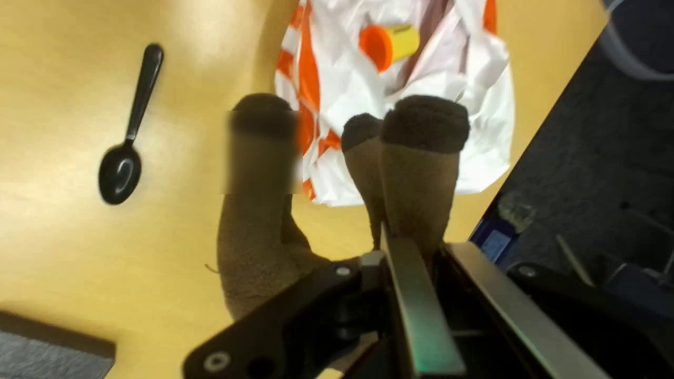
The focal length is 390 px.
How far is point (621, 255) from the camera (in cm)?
230.4
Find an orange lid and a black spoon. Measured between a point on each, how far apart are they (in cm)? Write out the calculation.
Orange lid: pixel (375, 40), depth ≈ 43.9 cm
Black spoon: pixel (120, 165), depth ≈ 37.1 cm
Gap in the image plane ≈ 29.1 cm
Depth gap = 43.9 − 37.1 = 6.8 cm
Straight-line distance = √(gap in the image plane² + depth gap²) = √(29.1² + 6.8²) = 29.9 cm
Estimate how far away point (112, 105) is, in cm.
36.2
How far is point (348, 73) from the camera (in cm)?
35.1
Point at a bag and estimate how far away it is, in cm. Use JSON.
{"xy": [333, 87], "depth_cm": 35.0}
